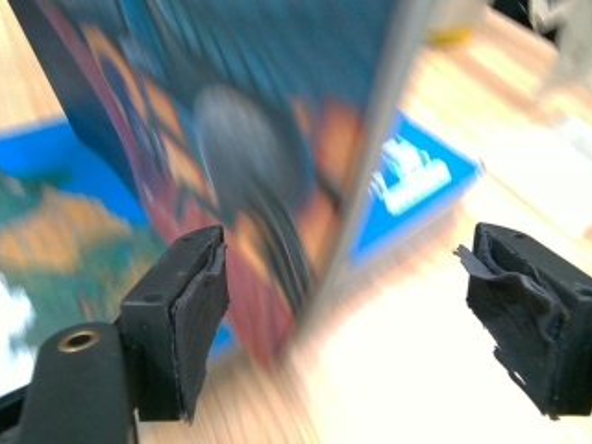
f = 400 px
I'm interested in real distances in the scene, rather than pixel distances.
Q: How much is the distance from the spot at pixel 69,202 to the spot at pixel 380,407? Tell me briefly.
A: Looks like 177mm.
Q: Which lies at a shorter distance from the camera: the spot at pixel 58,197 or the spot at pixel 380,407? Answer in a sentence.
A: That would be the spot at pixel 380,407.
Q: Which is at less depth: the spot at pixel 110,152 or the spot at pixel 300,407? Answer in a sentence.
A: It's the spot at pixel 300,407.
